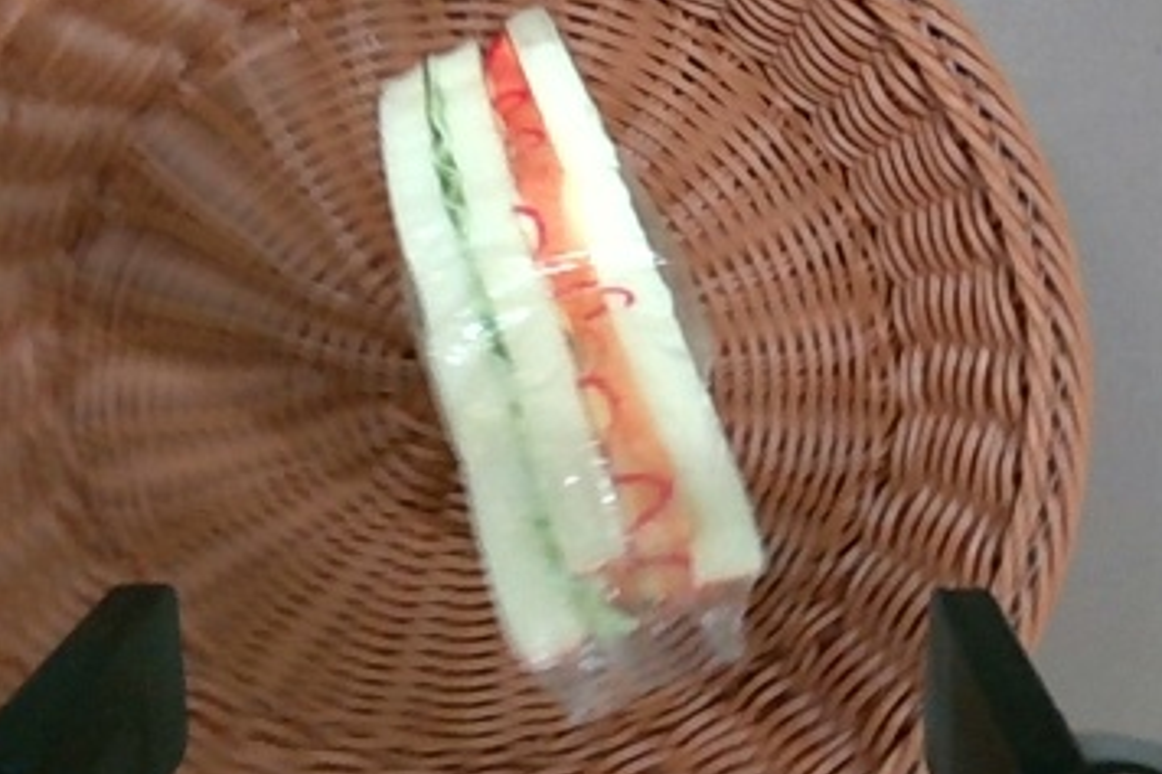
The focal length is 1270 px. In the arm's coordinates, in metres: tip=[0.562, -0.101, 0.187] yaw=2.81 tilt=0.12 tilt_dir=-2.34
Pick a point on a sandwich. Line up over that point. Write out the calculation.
Sandwich: pixel (563, 367)
Where the gripper would land: (571, 476)
Offset right in the picture ≈ -0.001 m
Offset up in the picture ≈ 0.016 m
Picture right, in the arm's axes = (cos(yaw), sin(yaw)) = (cos(2.81), sin(2.81)) = (-0.946, 0.326)
Picture up, in the arm's axes = (-sin(yaw), cos(yaw)) = (-0.326, -0.946)
Move = offset right × picture right + offset up × picture up = -0.001 × (-0.946, 0.326) + 0.016 × (-0.326, -0.946) = (-0.004, -0.015) m
Target = tip + move = (0.562, -0.101) + (-0.004, -0.015) = (0.558, -0.116) m
Length of the move = √((-0.004)² + (-0.015)²) = 0.016 m
Lined up already (within 0.02 m)? 0.016 < 0.02, so yes
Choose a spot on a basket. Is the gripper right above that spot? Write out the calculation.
Basket: pixel (31, 380)
Where the gripper would land: (571, 476)
Offset right in the picture ≈ -0.139 m
Offset up in the picture ≈ 0.000 m
Picture right, in the arm's axes = (cos(yaw), sin(yaw)) = (cos(2.81), sin(2.81)) = (-0.946, 0.326)
Picture up, in the arm's axes = (-sin(yaw), cos(yaw)) = (-0.326, -0.946)
Move = offset right × picture right + offset up × picture up = -0.139 × (-0.946, 0.326) + 0.000 × (-0.326, -0.946) = (0.131, -0.045) m
Target = tip + move = (0.562, -0.101) + (0.131, -0.045) = (0.693, -0.146) m
Length of the move = √(0.131² + (-0.045)²) = 0.139 m
Lined up (within 0.02 m)? 0.139 ≥ 0.02, so no
